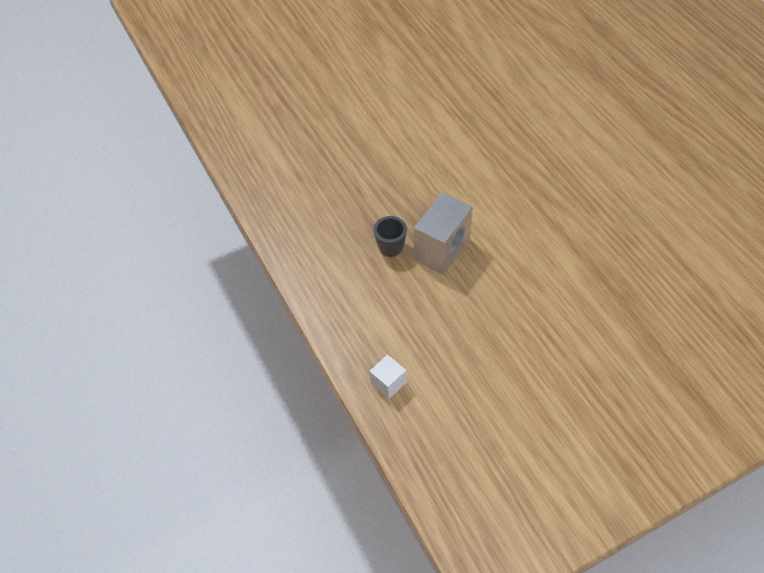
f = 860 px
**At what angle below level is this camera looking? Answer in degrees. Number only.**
55

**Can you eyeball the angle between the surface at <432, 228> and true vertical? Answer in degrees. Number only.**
89

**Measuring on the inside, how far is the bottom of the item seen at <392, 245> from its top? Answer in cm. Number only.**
3.5

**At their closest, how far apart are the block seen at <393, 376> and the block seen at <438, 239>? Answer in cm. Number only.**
15.9

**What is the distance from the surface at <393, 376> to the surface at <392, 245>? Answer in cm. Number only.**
19.8

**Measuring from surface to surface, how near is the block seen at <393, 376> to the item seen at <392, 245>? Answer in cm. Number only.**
16.7

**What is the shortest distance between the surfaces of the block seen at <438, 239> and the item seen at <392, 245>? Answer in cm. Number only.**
1.6

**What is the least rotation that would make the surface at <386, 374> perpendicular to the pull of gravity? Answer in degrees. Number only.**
1

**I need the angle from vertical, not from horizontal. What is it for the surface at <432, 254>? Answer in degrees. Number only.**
0

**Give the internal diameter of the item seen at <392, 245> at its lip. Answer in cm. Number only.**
3.6

